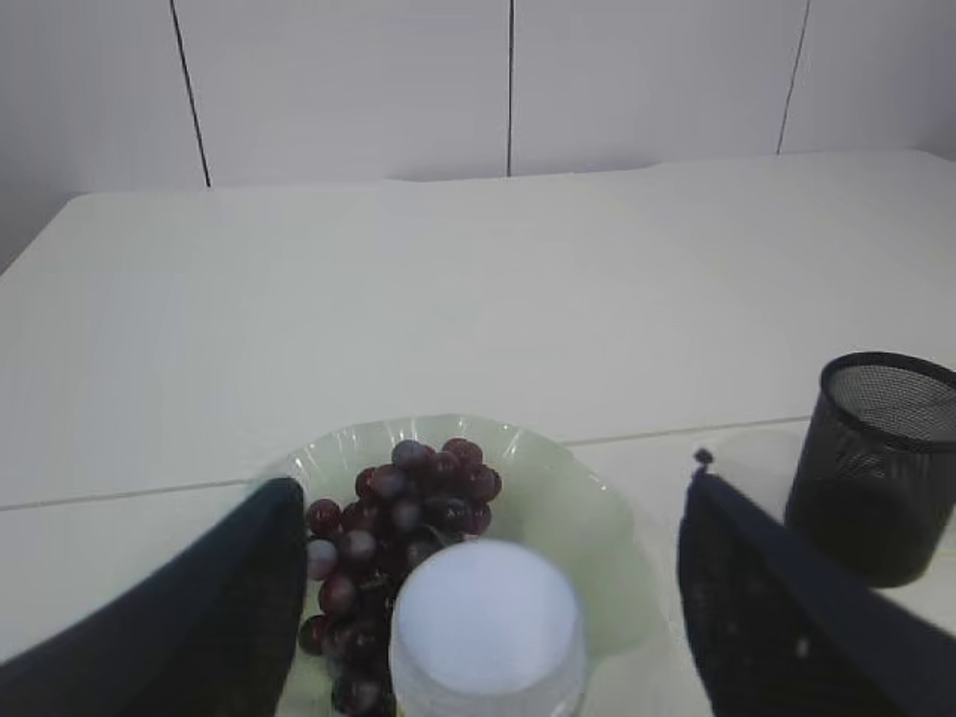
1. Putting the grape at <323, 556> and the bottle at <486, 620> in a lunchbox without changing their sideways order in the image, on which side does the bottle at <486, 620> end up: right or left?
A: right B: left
A: right
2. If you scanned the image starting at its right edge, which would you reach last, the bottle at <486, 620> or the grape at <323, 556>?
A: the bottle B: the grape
B: the grape
